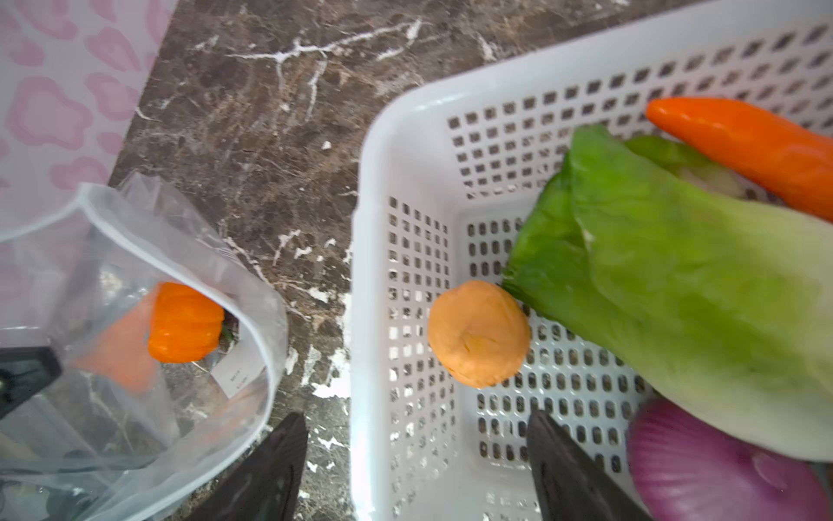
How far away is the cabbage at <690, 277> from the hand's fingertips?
About 11.5 cm straight-line.

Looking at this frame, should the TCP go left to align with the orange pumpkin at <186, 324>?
yes

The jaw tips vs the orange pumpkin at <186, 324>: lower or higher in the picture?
In the picture, the jaw tips appear lower than the orange pumpkin at <186, 324>.

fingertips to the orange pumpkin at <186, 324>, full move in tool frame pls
The gripper should go 20.6 cm left, 8.1 cm down and 15.5 cm forward.

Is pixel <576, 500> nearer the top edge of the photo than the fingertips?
No.

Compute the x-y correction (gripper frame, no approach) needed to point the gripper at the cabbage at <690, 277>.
To center the cabbage at <690, 277> on the tool axis, the gripper moves 10.6 cm right and 3.3 cm up.

